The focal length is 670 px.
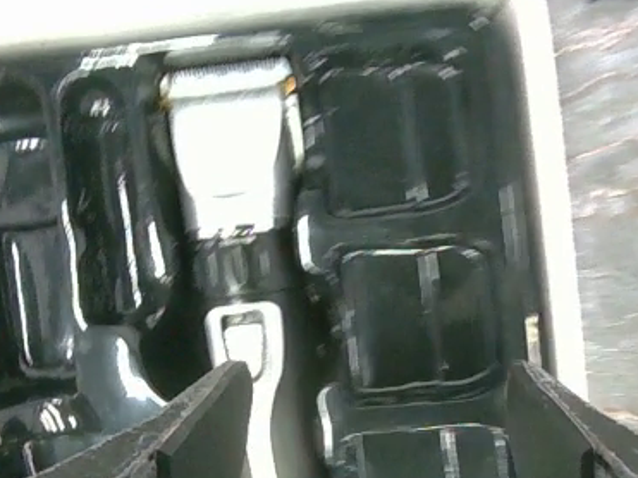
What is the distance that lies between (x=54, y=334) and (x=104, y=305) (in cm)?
2.4

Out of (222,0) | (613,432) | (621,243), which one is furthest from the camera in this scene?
(621,243)

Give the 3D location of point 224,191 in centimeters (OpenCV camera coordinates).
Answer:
(-3.0, -1.5, 22.3)

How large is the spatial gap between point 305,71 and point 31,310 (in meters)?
0.12

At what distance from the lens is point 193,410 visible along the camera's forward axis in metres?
0.11

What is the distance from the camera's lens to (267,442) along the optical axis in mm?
217

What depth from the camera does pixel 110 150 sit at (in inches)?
9.07

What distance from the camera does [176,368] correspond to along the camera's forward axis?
0.728ft

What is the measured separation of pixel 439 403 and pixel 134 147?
0.425 feet

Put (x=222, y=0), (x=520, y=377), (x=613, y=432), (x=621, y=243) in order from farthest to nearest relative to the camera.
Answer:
(x=621, y=243), (x=222, y=0), (x=520, y=377), (x=613, y=432)

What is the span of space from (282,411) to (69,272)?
84 millimetres

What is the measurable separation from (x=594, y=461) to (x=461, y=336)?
12.5 centimetres

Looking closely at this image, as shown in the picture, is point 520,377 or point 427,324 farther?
point 427,324

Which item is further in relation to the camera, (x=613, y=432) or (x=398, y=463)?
(x=398, y=463)

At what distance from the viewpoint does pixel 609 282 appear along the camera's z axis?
0.25m

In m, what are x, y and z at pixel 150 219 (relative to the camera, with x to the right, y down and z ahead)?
(-0.054, -0.006, 0.226)

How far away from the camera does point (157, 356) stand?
0.22m

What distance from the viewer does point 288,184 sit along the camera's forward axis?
22.4cm

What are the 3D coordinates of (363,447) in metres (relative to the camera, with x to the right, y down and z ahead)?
(0.015, 0.068, 0.214)

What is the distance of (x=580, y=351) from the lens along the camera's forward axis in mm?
195

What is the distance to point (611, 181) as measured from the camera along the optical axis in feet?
0.83

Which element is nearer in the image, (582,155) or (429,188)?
(429,188)
